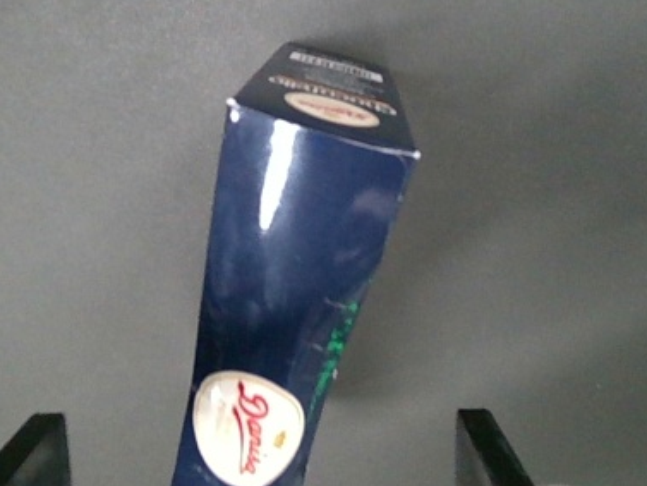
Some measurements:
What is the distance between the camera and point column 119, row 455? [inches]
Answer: 10.5 inches
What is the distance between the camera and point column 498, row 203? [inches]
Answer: 8.9 inches
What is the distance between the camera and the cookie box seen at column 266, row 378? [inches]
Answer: 5.5 inches
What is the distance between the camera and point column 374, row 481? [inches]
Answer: 10.6 inches
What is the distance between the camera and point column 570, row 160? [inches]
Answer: 8.7 inches
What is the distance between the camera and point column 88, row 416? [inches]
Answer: 10.2 inches
